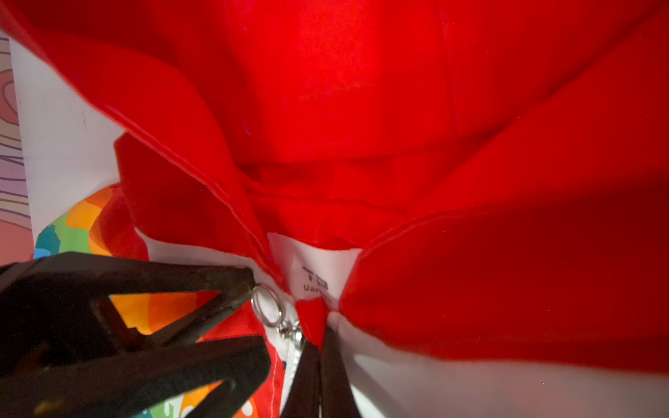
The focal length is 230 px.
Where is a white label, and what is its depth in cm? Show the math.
Location: (317, 269)
Edges: (304, 299), (313, 246)
Size in the image = √((313 − 304)² + (299 − 246)²) = 54 px
Actual size ≈ 2.4 cm
Distance = focal length × actual size / size in the image = 230 × 2.4 / 54 = 10.2 cm
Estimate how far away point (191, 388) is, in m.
0.083
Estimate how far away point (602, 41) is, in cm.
5.1
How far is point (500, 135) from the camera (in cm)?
6.2
